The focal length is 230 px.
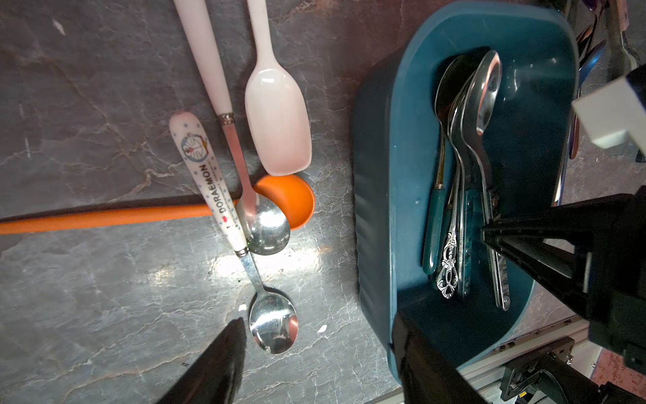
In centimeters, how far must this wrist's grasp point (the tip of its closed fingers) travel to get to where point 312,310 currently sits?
11.4

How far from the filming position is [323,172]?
0.175 m

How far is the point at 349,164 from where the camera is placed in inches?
7.17

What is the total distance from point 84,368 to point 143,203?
10.9cm

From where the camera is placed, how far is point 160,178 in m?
0.136

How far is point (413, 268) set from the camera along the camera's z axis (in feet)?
0.767

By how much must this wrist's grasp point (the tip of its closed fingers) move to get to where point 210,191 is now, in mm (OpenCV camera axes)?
(-62, -55, 33)

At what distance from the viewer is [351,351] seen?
0.762 feet

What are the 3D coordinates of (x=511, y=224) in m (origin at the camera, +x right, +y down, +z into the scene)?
(0.154, 0.018, 0.182)

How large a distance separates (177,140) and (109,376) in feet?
0.520

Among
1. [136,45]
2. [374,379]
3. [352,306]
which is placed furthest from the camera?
[374,379]

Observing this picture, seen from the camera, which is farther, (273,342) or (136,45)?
(273,342)

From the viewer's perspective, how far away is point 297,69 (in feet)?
0.496

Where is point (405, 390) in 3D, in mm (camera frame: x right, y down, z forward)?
(32, 66, 84)

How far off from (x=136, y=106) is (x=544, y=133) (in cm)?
28.9

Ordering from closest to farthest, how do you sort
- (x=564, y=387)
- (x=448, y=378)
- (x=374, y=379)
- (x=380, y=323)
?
(x=448, y=378) < (x=380, y=323) < (x=374, y=379) < (x=564, y=387)

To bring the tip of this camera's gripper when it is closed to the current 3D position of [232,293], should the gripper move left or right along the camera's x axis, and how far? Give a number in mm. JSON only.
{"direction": "left", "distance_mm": 66}

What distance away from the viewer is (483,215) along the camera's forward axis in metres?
0.210

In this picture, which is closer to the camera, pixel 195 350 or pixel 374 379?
pixel 195 350

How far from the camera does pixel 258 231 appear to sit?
0.155 metres

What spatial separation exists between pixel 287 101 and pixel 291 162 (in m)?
0.036

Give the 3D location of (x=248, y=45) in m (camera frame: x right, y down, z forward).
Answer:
(-0.044, -0.088, 0.137)

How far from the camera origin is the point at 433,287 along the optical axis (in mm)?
242

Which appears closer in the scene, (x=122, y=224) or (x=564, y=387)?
(x=122, y=224)

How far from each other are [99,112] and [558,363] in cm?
66.2

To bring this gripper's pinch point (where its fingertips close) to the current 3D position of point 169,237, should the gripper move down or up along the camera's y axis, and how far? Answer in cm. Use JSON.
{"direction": "up", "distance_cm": 2.8}

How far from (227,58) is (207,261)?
0.124m
